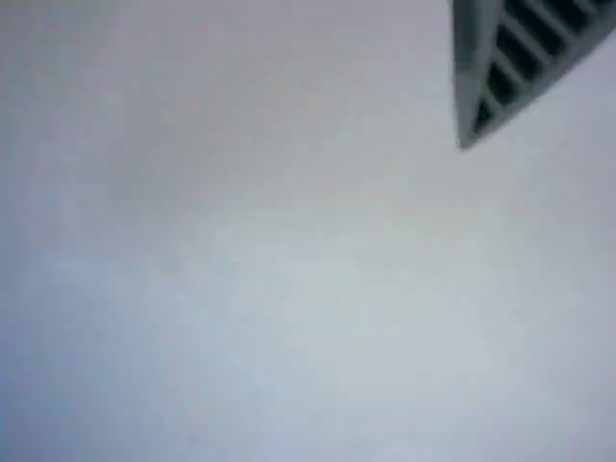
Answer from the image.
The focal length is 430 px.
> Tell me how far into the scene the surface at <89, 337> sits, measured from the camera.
approx. 6.2in
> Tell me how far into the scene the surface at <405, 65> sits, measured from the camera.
approx. 7.2in
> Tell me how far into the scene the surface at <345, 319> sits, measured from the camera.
approx. 6.2in
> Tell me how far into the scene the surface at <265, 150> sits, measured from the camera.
approx. 6.9in
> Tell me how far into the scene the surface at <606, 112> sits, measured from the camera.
approx. 6.9in
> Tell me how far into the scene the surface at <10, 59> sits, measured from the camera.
approx. 7.3in
